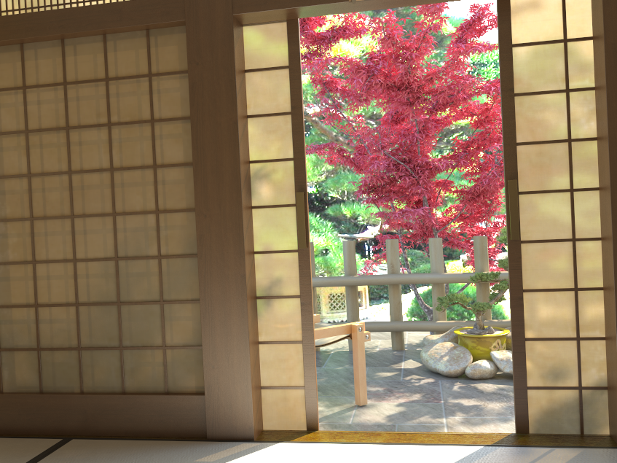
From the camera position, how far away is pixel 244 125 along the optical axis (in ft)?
11.4

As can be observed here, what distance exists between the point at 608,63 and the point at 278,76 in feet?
5.36

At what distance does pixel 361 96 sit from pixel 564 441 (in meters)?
3.61

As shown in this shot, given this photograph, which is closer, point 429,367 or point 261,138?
point 261,138

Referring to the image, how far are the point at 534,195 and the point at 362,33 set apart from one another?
3853 millimetres

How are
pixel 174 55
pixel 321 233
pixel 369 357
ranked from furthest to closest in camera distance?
pixel 321 233
pixel 369 357
pixel 174 55

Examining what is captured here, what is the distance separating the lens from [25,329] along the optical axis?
369 cm

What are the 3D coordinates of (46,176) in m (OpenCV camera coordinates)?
(-1.49, -0.31, 3.65)

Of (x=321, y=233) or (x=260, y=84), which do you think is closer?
(x=260, y=84)

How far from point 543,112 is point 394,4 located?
936 mm

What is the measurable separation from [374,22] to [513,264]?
9.18 feet

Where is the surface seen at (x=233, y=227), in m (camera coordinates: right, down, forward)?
(-0.39, -0.02, 3.37)

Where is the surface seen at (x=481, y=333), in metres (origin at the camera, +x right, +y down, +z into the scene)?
(1.38, 0.82, 5.22)

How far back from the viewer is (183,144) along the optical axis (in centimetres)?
350

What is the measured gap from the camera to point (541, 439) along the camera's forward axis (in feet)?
10.7

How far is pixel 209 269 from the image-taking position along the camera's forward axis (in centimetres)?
340

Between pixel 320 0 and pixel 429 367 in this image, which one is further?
pixel 429 367

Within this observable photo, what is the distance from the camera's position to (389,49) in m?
5.99

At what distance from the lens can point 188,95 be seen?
3.49 m

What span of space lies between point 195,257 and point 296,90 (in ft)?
3.47

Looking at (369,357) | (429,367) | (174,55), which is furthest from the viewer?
(369,357)

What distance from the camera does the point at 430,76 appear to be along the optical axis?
5700 millimetres

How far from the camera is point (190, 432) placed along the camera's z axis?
3491 millimetres
